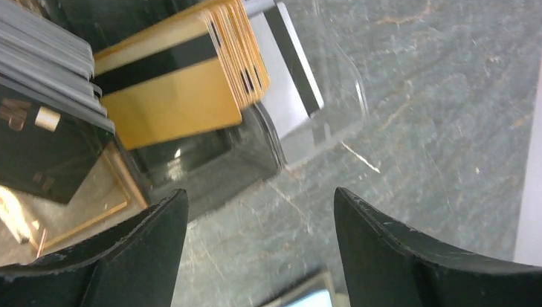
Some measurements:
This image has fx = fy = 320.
**Question:** closest to cam between the spot at (150, 50) and the spot at (401, 228)?
**Answer:** the spot at (401, 228)

**Question:** What is the distance between the camera and the spot at (530, 4)? Roughly is fine.
**Answer:** 442 millimeters

**Question:** For this photo, is the spot at (491, 117) or the spot at (308, 8) closer to the camera?
**Answer:** the spot at (308, 8)

**Question:** Of the spot at (420, 25) and the spot at (456, 141), which has the smaller depth?
**Answer:** the spot at (420, 25)

